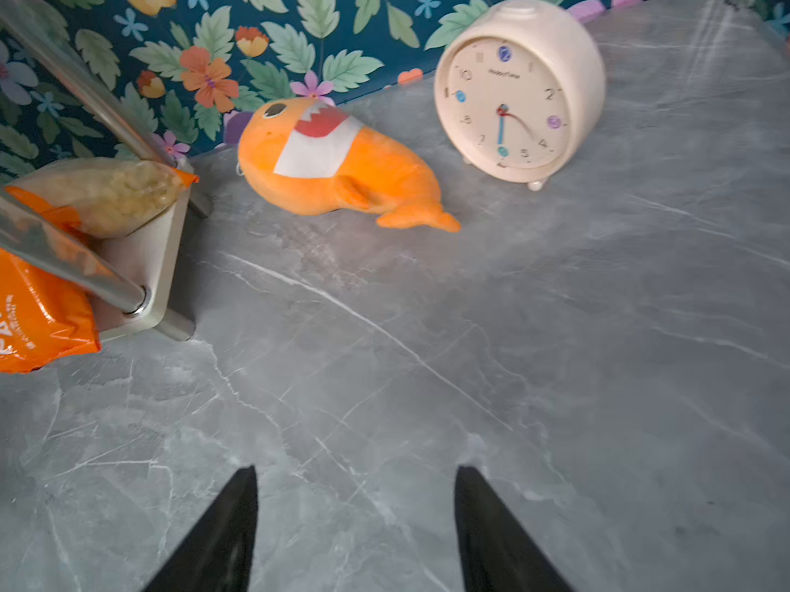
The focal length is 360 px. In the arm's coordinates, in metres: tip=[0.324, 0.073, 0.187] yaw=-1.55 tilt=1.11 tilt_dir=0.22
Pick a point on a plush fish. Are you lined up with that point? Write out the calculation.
Plush fish: at (331, 169)
Spot straight below the gripper: (451, 519)
Offset right in the image ≈ -0.055 m
Offset up in the image ≈ 0.247 m
Image right, in the arm's axes = (cos(yaw), sin(yaw)) = (cos(-1.55), sin(-1.55)) = (0.021, -1.000)
Image up, in the arm's axes = (-sin(yaw), cos(yaw)) = (1.000, 0.021)
Move = offset right · image right + offset up · image up = -0.055 · (0.021, -1.000) + 0.247 · (1.000, 0.021) = (0.246, 0.060) m
Target = tip + move = (0.324, 0.073) + (0.246, 0.060) = (0.570, 0.133) m
Length of the move = √(0.246² + 0.060²) = 0.253 m
Lined up (within 0.02 m)? 0.253 ≥ 0.02, so no
